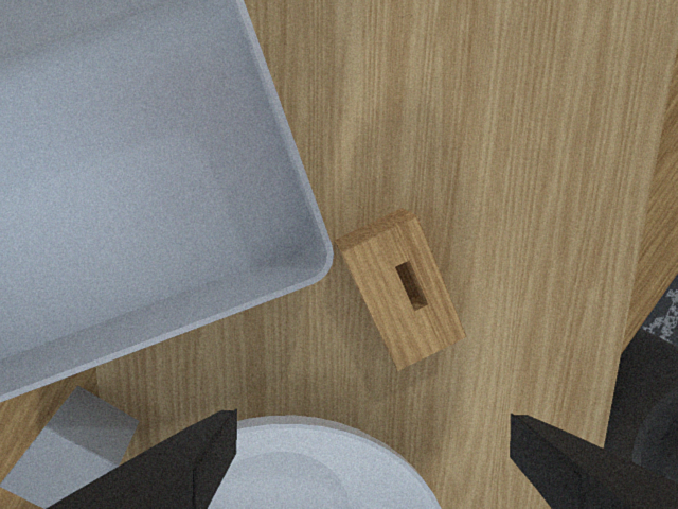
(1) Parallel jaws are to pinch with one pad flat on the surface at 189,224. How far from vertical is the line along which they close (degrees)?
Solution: 0 degrees
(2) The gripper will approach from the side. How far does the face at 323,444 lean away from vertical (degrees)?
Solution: 58 degrees
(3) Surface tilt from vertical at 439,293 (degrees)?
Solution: 90 degrees
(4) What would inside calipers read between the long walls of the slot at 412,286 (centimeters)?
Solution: 0.8 cm
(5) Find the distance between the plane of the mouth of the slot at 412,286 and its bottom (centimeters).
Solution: 1.5 cm
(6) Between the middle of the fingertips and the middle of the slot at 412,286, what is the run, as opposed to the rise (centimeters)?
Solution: 4.1 cm
